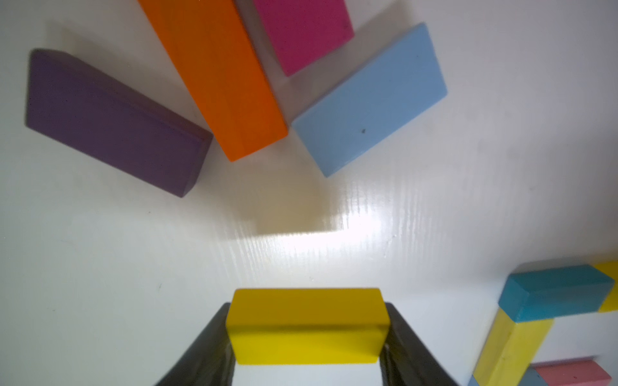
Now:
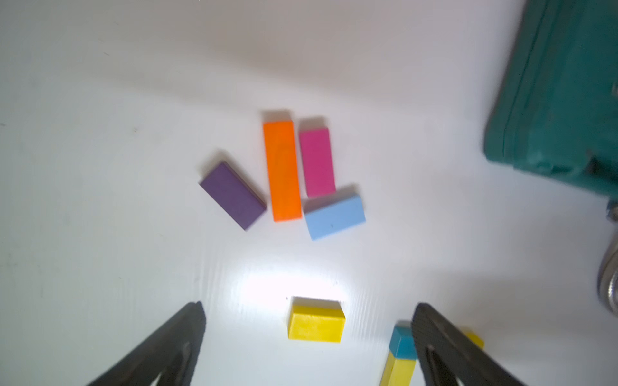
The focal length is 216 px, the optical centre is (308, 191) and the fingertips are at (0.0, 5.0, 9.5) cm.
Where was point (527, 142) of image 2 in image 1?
out of view
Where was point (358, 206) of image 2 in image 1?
[424, 51]
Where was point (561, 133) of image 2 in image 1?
out of view
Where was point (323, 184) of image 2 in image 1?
[320, 32]
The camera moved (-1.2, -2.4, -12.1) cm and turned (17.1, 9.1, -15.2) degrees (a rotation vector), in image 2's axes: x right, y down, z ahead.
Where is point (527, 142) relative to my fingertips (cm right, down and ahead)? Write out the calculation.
Match in image 1: out of view, so can't triangulate
Depth: about 19.6 cm
Right of the camera: about 19.9 cm
Down from the camera: about -4.2 cm
From the fingertips = (right, down, depth) - fingertips = (19.9, -4.2, 19.6) - (0.0, 5.0, 9.5) = (19.9, -9.2, 10.1) cm
Between the fingers? no
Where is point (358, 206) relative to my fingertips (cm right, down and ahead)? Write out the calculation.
Match in image 1: (424, 51)
Lens distortion: small, but non-square pixels can throw off triangulation
Depth: about 21.7 cm
Right of the camera = (x - centre x) * depth / focal length = (358 - 308) * 21.7 / 216 = 5.0 cm
Down from the camera = (y - centre y) * depth / focal length = (206 - 191) * 21.7 / 216 = 1.5 cm
From the fingertips = (right, down, depth) - fingertips = (5.0, 1.5, 21.7) - (0.0, 5.0, 9.5) = (5.0, -3.5, 12.2) cm
Between the fingers? no
